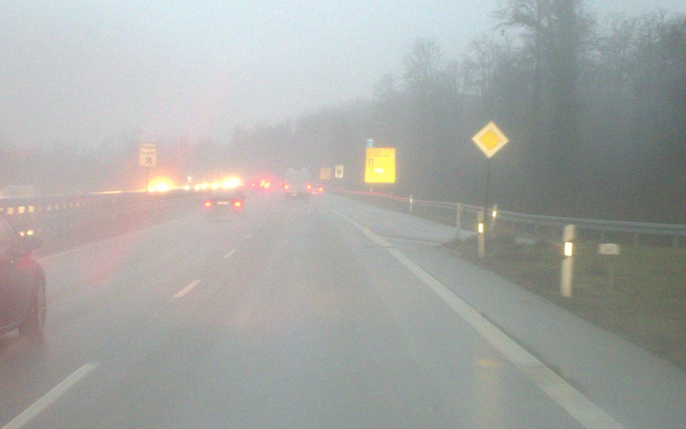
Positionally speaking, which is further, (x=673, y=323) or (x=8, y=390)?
(x=673, y=323)

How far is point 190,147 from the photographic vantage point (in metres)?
67.6

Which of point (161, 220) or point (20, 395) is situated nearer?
point (20, 395)

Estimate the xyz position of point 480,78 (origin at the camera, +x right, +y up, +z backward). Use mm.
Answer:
(2945, 2890, -33004)

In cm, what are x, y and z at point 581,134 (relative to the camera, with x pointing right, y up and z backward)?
(510, 168, -3284)

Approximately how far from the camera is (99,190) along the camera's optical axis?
67.2 meters

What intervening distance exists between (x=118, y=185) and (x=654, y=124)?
38.4 meters

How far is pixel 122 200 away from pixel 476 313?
3627 cm

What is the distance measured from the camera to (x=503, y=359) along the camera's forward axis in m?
33.2

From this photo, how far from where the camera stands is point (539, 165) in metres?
33.0

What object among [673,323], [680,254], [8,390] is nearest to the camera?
[8,390]

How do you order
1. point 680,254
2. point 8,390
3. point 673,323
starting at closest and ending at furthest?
1. point 8,390
2. point 673,323
3. point 680,254

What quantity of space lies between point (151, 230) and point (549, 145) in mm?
36756

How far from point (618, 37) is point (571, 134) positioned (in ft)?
7.44

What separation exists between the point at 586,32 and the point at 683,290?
10.5 meters

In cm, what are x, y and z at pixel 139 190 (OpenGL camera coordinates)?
(-892, 106, -6735)

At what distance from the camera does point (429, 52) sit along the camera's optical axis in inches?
1301

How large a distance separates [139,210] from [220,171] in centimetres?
394

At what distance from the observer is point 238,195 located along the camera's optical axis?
208ft

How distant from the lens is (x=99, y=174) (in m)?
67.1

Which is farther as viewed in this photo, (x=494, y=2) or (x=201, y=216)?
(x=201, y=216)

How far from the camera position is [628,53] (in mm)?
32572

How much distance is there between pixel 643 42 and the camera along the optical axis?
107 ft
